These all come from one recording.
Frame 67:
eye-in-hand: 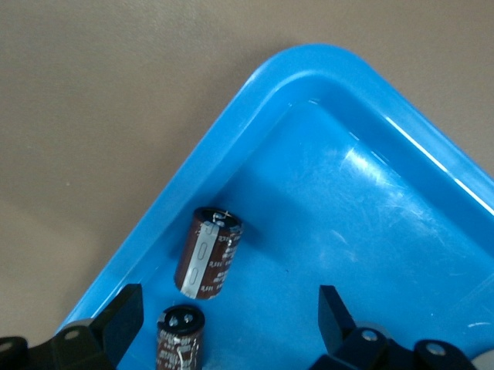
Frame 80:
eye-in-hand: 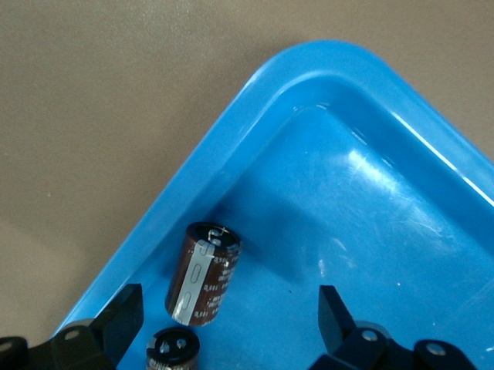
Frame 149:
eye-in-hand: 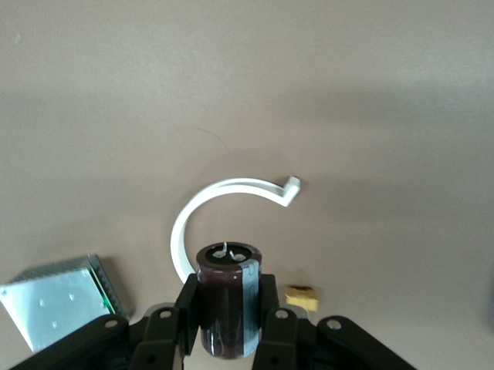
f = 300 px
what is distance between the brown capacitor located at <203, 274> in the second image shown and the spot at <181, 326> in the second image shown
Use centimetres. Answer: It comes to 6.8 cm.
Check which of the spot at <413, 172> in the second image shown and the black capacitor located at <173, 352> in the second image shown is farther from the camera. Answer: The black capacitor located at <173, 352> in the second image shown is the farther one.
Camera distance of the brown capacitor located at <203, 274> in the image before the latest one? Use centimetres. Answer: Around 14.1 cm.
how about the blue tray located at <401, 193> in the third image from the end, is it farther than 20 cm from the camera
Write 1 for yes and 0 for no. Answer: 0
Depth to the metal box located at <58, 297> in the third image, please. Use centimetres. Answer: About 35.0 cm.
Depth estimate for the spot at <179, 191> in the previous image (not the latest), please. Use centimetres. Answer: About 13.1 cm from the camera.
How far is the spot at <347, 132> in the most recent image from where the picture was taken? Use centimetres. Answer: Estimated at 30.2 cm.
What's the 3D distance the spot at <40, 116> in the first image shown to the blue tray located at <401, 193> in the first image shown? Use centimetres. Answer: Close to 22.1 cm.
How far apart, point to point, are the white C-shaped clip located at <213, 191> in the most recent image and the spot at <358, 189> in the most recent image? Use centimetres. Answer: roughly 15.5 cm
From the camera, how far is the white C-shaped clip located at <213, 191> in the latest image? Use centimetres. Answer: Its depth is about 30.8 cm.
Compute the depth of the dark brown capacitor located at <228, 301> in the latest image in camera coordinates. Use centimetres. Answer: It's roughly 13.2 cm from the lens.
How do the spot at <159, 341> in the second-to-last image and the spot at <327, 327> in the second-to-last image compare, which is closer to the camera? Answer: It's the spot at <327, 327> in the second-to-last image.
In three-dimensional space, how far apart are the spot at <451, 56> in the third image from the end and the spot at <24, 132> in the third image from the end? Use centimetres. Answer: It comes to 24.9 cm.
